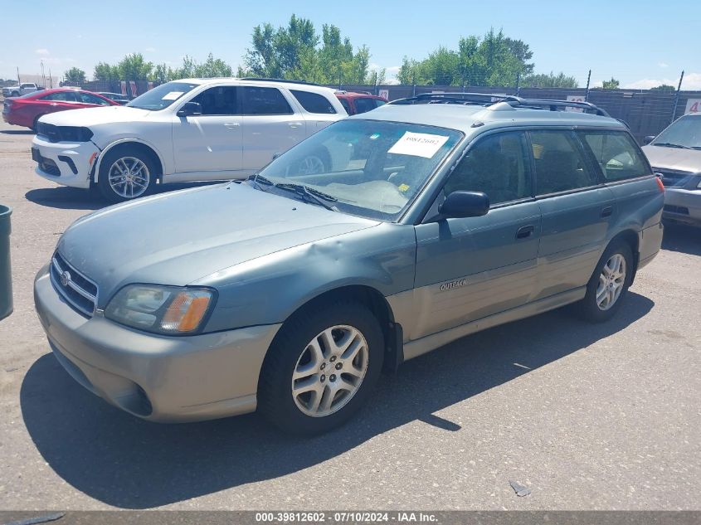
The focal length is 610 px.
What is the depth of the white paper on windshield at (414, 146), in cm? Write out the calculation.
Endpoints: (387, 152), (448, 137)
Actual size: about 40.9 cm
Size in pixels = sqrt((448 - 387)^2 + (152 - 137)^2) = 63 px
Distance = focal length * actual size / size in pixels = 610 * 40.9 / 63 = 396.0 cm
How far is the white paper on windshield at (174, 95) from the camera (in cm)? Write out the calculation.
Endpoints: (161, 99), (183, 93)
Actual size: about 34.8 cm
Size in pixels = sqrt((183 - 161)^2 + (99 - 93)^2) = 23 px
Distance = focal length * actual size / size in pixels = 610 * 34.8 / 23 = 923.0 cm
